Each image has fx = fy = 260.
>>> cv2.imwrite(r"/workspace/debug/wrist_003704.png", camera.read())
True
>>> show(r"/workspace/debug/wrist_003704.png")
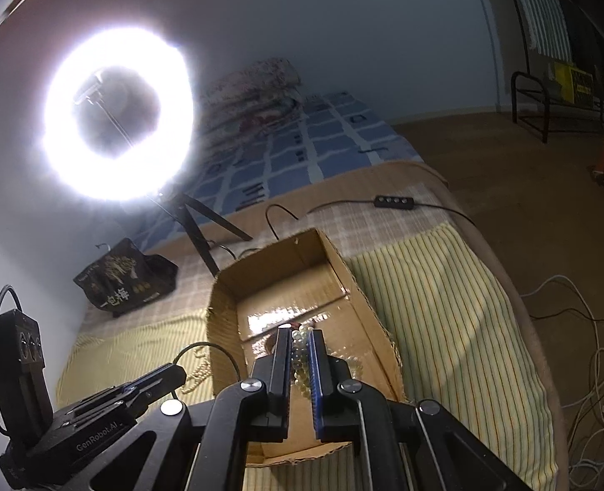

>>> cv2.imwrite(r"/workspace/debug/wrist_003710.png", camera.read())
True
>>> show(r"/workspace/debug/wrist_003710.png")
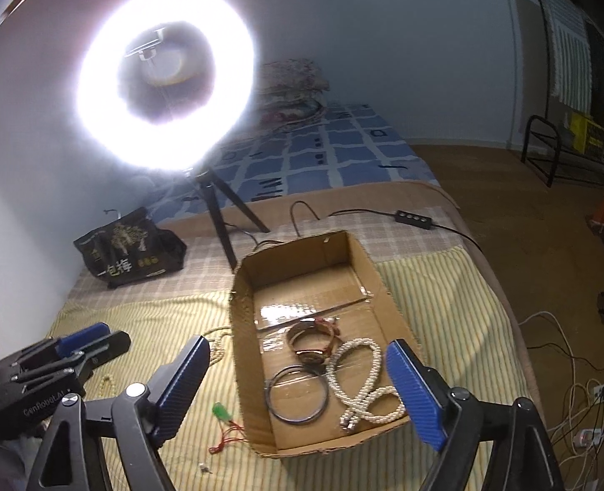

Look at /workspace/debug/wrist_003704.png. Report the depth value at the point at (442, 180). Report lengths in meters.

0.459

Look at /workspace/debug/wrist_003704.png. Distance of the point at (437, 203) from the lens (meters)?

0.384

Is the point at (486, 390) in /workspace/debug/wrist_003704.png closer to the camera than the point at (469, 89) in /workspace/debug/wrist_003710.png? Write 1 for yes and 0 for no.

1

